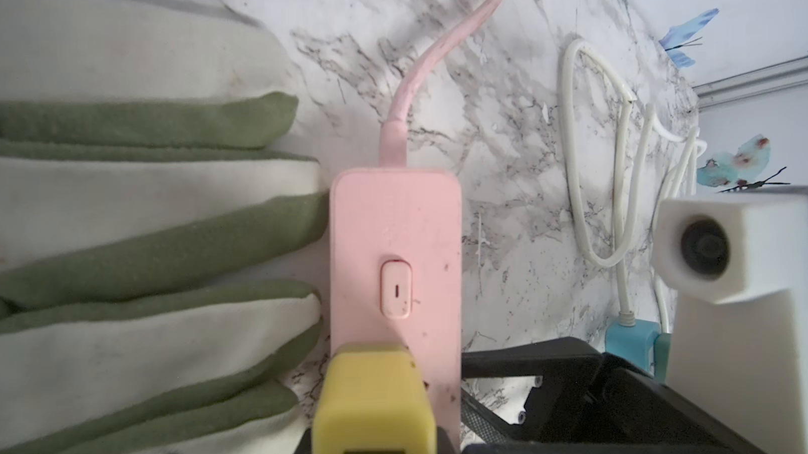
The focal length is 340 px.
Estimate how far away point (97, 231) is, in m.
0.082
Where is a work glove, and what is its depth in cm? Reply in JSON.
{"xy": [85, 185], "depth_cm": 8.0}
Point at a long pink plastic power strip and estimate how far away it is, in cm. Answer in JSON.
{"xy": [419, 70], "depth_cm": 14.4}
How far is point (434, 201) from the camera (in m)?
0.097
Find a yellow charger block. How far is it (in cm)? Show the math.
Pixel: (372, 414)
Edge pixels: (311, 444), (436, 444)
Size in the image = 436 - 311 = 125 px
Actual size ~ 2.4 cm
Distance from the camera = focal length * actual size / size in the image = 340 * 2.4 / 125 = 6.5 cm
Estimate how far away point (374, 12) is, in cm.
14.3
